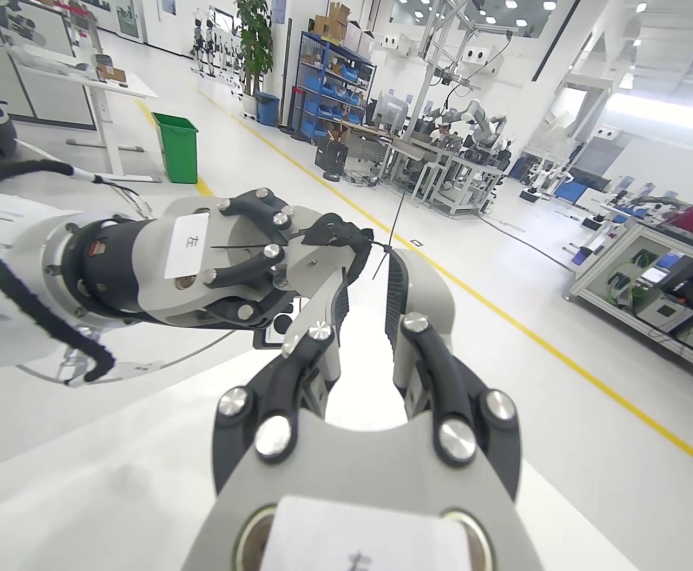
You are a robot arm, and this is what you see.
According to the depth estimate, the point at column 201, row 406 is 0.3 m from the camera.
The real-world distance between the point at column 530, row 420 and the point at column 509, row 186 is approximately 6.0 m.
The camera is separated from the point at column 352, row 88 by 4.6 m.
